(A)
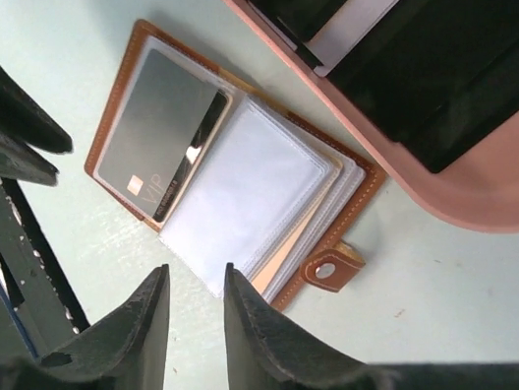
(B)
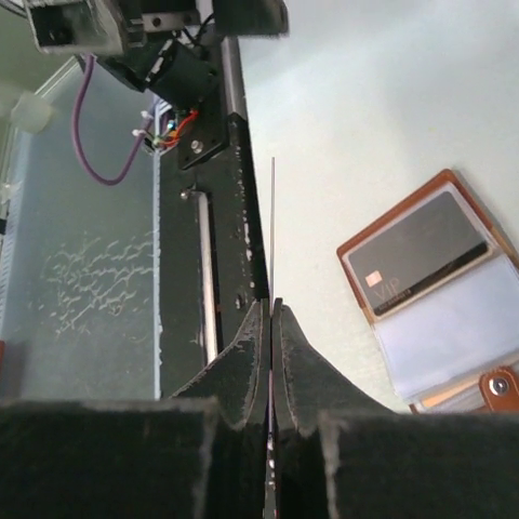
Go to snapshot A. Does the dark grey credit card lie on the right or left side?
left
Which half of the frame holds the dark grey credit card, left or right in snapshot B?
right
